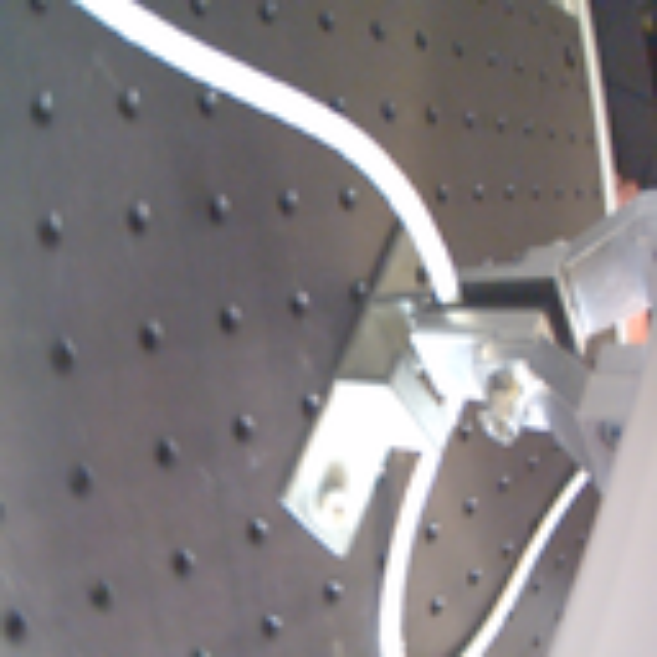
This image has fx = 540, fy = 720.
* **more distant of the fixture at [361, 438] / the spot at pixel [146, 53]:** The fixture at [361, 438]
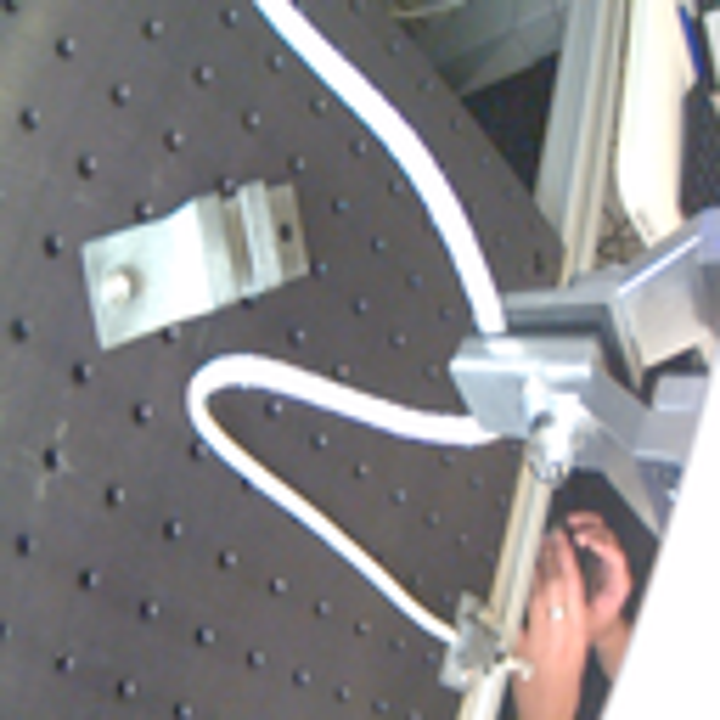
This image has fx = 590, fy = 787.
* **more distant of the fixture at [182, 255] / the spot at pixel [312, 469]:** The spot at pixel [312, 469]
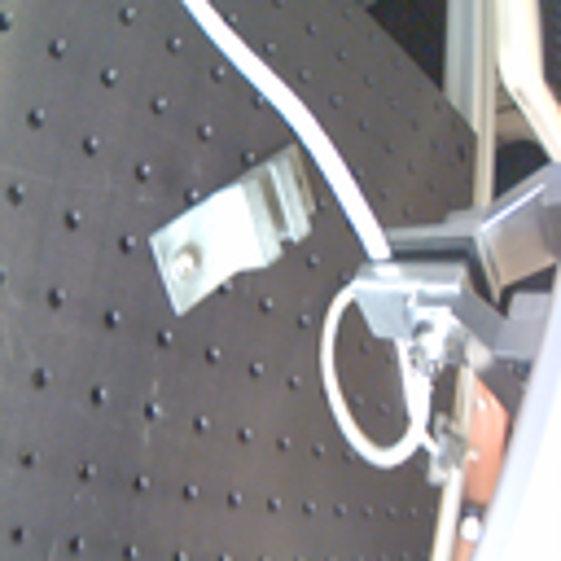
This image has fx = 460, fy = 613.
* **more distant of the narrow grey bracket at [230, 230] / the spot at pixel [76, 475]:** The narrow grey bracket at [230, 230]
